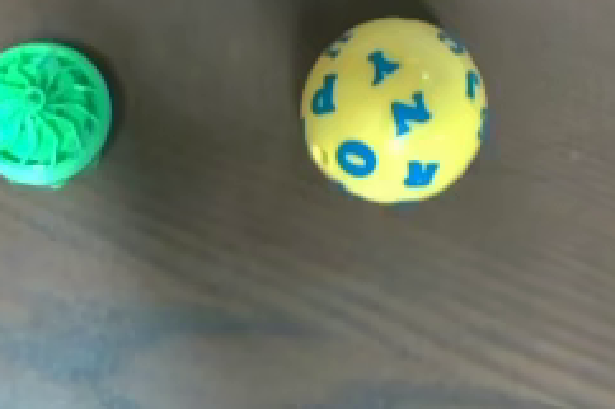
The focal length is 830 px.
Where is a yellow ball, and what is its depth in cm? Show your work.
Pixel: (395, 100)
Edge pixels: (329, 176), (458, 47)
Apparent size = √((458 - 329)² + (176 - 47)²) = 182 px
Actual size ≈ 6.1 cm
Depth = focal length × actual size / apparent size = 830 × 6.1 / 182 = 27.8 cm
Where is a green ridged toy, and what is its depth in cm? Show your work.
Pixel: (39, 107)
Edge pixels: (38, 41), (38, 186)
Apparent size = 186 - 41 = 145 px
Actual size ≈ 5.2 cm
Depth = focal length × actual size / apparent size = 830 × 5.2 / 145 = 29.8 cm
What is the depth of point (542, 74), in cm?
34.2
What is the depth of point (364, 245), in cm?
31.9
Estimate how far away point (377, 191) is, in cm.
28.4
